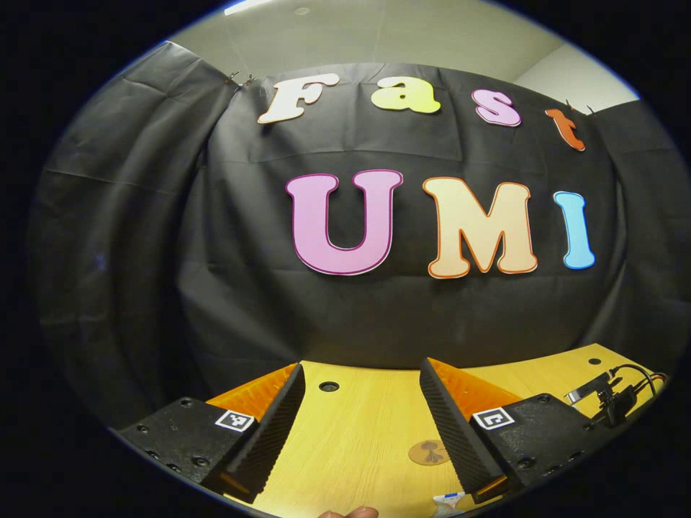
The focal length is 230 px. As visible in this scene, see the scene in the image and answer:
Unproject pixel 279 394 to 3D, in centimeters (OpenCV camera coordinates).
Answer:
(-3.5, 7.6, 9.4)

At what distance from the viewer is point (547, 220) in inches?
18.45

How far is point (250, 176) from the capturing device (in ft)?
2.022

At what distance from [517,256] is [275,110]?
3.125 ft

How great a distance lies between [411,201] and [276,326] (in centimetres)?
54.8

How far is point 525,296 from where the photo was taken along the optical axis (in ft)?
1.609

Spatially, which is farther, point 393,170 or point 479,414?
point 393,170

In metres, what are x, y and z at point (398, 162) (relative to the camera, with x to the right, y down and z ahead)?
(0.137, -0.295, 0.554)

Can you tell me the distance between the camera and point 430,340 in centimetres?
56.4

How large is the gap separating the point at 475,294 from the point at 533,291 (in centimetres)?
19.1

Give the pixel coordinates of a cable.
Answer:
[639, 368]

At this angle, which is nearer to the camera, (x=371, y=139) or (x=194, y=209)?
(x=371, y=139)

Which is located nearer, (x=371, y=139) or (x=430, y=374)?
(x=430, y=374)

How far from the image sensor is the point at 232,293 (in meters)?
0.632

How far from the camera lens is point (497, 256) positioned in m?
0.515

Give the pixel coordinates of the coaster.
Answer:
(430, 452)

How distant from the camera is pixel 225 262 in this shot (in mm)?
631

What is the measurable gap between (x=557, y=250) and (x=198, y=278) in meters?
1.093

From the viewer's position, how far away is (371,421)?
35.3 centimetres
